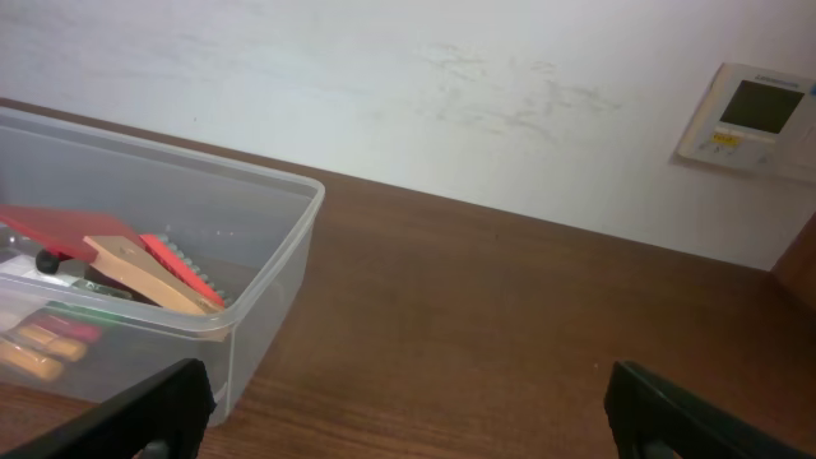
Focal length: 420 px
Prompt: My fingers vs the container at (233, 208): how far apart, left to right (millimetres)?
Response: 152 mm to the left

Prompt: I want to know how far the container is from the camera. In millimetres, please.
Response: approximately 363 mm

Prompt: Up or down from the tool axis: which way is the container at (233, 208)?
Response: down

